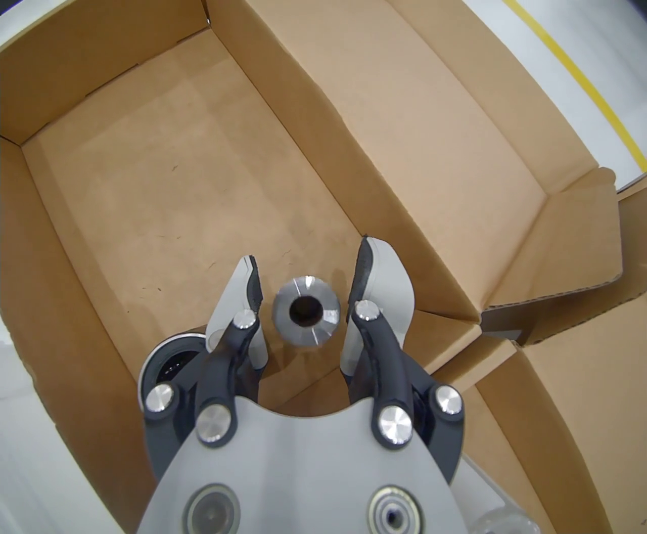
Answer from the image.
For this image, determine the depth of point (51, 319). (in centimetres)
Roughly 13.9 centimetres.
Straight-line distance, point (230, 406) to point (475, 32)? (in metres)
0.374 metres
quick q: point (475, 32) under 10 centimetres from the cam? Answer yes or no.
No.
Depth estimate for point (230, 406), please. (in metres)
0.060 metres, roughly.
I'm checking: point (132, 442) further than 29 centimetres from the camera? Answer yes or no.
No.
